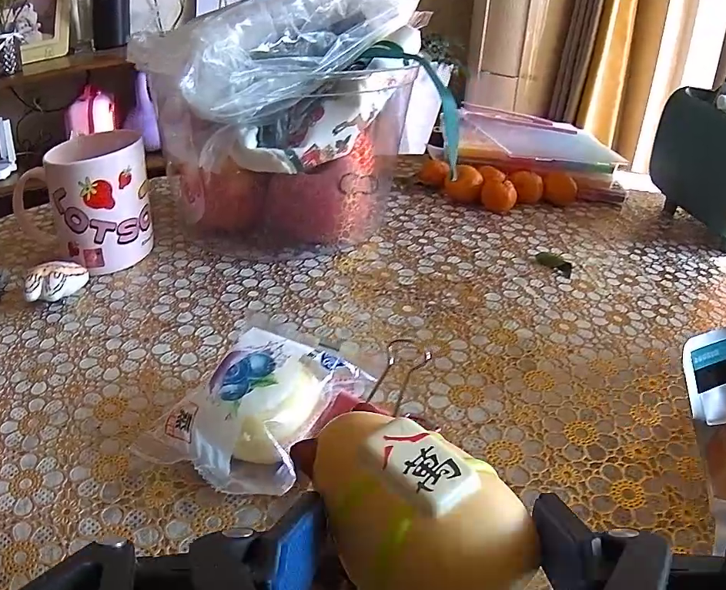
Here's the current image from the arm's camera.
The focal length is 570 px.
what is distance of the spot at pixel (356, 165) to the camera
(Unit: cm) about 43.7 centimetres
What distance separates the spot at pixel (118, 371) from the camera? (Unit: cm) about 32.5 centimetres
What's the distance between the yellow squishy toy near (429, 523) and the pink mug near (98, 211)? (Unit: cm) about 36.4 centimetres
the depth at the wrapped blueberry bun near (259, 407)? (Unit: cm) about 24.7 centimetres
